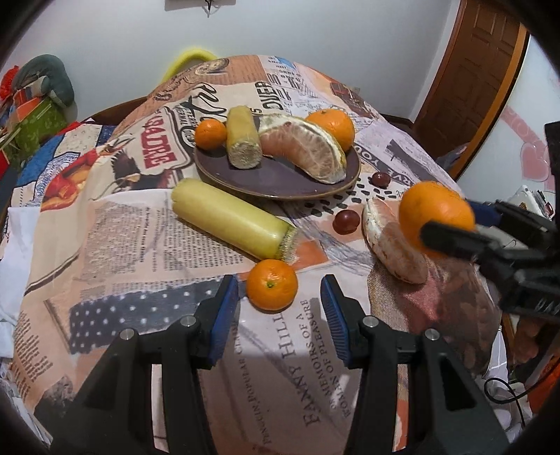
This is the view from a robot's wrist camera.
measured depth of the spot at pixel (212, 363): 6.5 cm
the spot at pixel (213, 178) distance from lens: 18.7 cm
Euclidean distance the spot at pixel (220, 138) to the spot at pixel (164, 289): 16.6 cm
farthest of the spot at pixel (164, 289) and the spot at pixel (220, 138): the spot at pixel (220, 138)
true distance the spot at pixel (251, 388) to the spot at pixel (212, 363): 6.1 cm
est. distance the spot at pixel (213, 178) to the spot at pixel (225, 218): 5.2 cm
depth at the spot at pixel (225, 218): 15.6 cm
